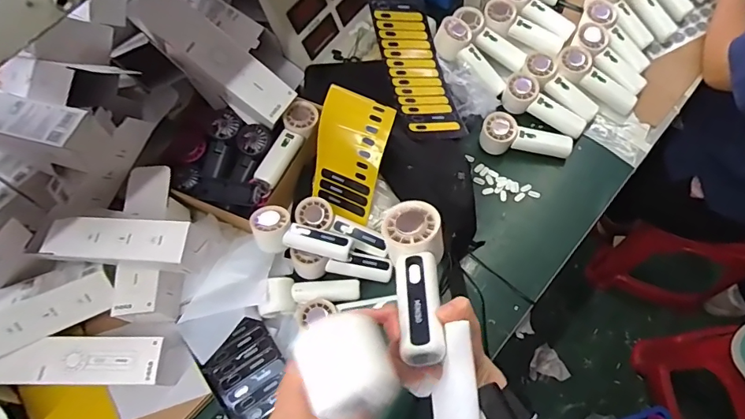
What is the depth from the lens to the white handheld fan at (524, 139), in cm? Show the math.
Edges: (479, 135), (573, 140)
Actual span across the view ≈ 16.2 cm
Apparent span = sqrt((573 - 479)^2 + (140 - 135)^2) = 94 px
Focal length ≈ 460 px
Distance = focal length * actual span / apparent span = 460 * 16.2 / 94 = 79.3 cm
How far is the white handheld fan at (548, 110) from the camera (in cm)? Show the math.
Edges: (502, 90), (587, 124)
Actual span across the view ≈ 15.8 cm
Apparent span = sqrt((587 - 502)^2 + (124 - 90)^2) = 92 px
Distance = focal length * actual span / apparent span = 460 * 15.8 / 92 = 79.0 cm
